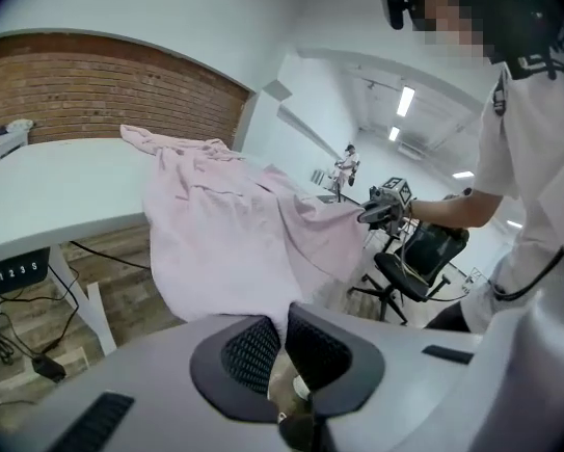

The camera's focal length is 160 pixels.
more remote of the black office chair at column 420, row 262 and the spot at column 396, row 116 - the spot at column 396, row 116
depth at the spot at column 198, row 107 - 4 ft
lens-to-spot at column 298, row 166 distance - 12 ft
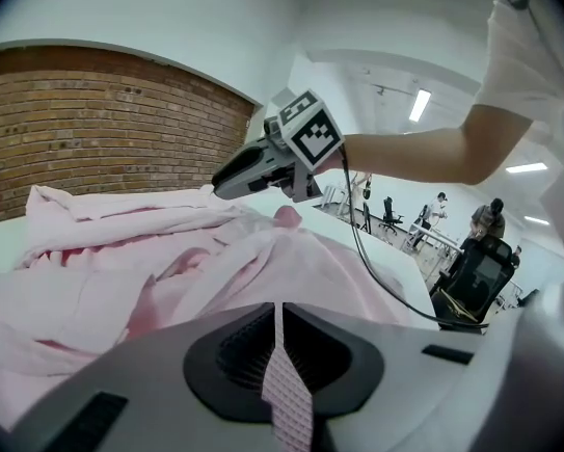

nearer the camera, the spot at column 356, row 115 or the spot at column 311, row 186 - the spot at column 311, row 186
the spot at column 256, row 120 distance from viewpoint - 5 ft
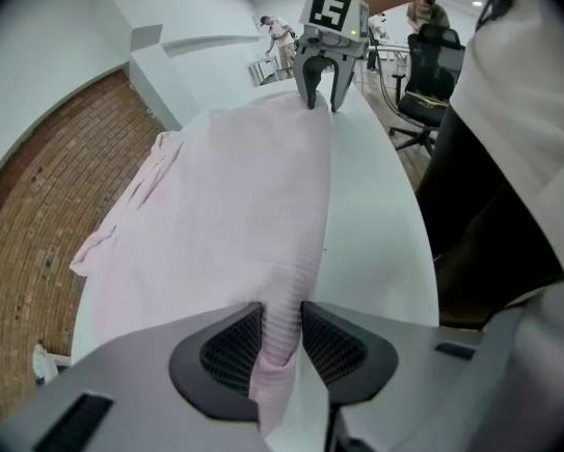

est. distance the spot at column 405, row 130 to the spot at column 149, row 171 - 6 ft
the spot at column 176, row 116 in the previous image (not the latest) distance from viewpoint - 3 ft
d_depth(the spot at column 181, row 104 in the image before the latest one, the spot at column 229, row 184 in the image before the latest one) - 2 ft
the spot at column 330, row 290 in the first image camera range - 4 ft
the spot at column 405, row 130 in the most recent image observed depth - 4 ft
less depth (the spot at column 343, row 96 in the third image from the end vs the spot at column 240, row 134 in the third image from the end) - the spot at column 240, row 134 in the third image from the end
